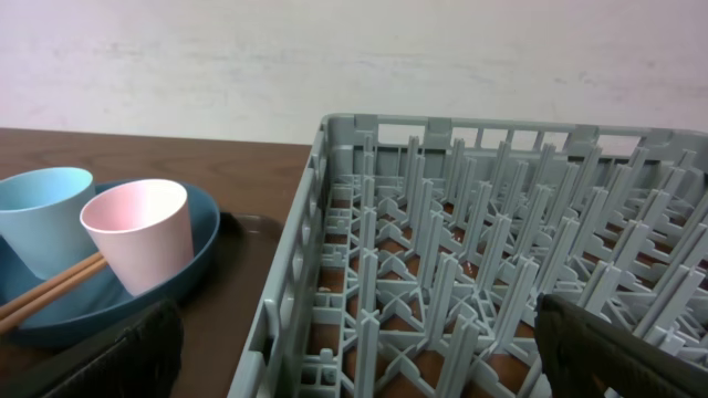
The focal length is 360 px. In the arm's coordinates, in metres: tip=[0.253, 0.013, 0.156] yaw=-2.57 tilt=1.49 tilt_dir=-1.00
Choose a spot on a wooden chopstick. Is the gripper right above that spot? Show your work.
Wooden chopstick: at (25, 305)
Where the gripper would land: below the picture
Offset right in the picture ≈ -0.217 m
Offset up in the picture ≈ 0.105 m
Picture right, in the arm's axes = (cos(yaw), sin(yaw)) = (cos(-2.57), sin(-2.57)) = (-0.841, -0.541)
Picture up, in the arm's axes = (-sin(yaw), cos(yaw)) = (0.541, -0.841)
Move = offset right × picture right + offset up × picture up = -0.217 × (-0.841, -0.541) + 0.105 × (0.541, -0.841) = (0.239, 0.029) m
New position = tip + move = (0.253, 0.013) + (0.239, 0.029) = (0.492, 0.042) m
Distance to move = √(0.239² + 0.029²) = 0.241 m
Lined up (within 0.02 m)? 0.241 ≥ 0.02, so no
